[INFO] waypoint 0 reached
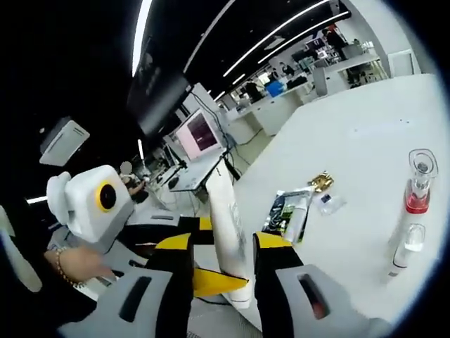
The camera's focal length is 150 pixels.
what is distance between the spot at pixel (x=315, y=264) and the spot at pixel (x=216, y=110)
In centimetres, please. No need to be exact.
Approx. 438 cm.
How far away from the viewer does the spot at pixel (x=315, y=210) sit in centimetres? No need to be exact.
Approx. 28 cm.
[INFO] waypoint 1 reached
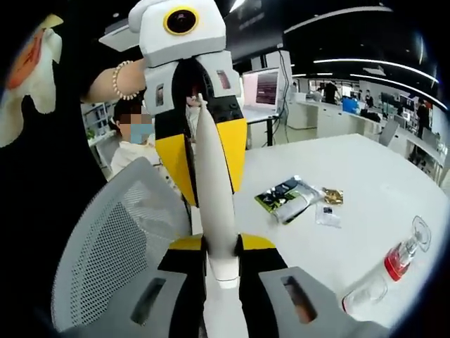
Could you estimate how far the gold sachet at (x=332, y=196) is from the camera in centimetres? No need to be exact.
Approx. 31 cm.
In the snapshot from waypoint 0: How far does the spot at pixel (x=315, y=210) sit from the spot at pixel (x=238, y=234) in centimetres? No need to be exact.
Approx. 26 cm.
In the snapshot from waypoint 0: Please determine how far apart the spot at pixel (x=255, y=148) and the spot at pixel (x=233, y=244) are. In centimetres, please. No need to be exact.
Approx. 325 cm.
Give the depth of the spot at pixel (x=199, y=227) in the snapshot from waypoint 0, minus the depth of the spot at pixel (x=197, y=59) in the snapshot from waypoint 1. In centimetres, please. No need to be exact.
4 cm.
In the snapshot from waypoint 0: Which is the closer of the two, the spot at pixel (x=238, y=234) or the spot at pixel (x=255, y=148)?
The spot at pixel (x=238, y=234).
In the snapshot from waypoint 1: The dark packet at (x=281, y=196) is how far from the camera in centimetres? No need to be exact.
Approx. 35 cm.
